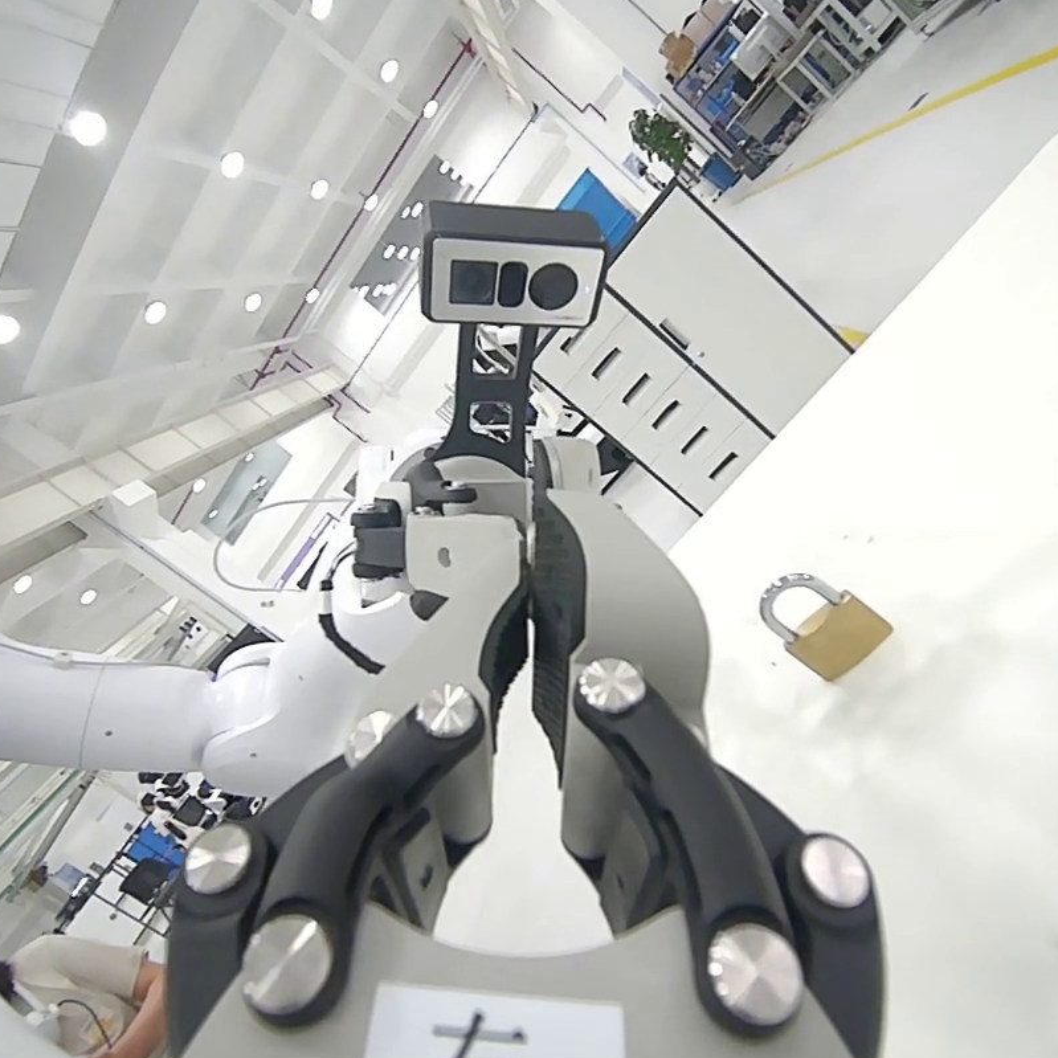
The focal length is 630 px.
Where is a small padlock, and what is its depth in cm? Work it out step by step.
Location: (845, 628)
Edge pixels: (794, 656), (844, 591)
Size in pixels = sqrt((844 - 794)**2 + (656 - 591)**2) = 82 px
Physical size ~ 4.2 cm
Depth = focal length * physical size / size in pixels = 630 * 4.2 / 82 = 32.3 cm
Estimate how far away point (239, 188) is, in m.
4.22
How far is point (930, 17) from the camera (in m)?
3.79
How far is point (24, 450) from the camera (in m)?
4.08
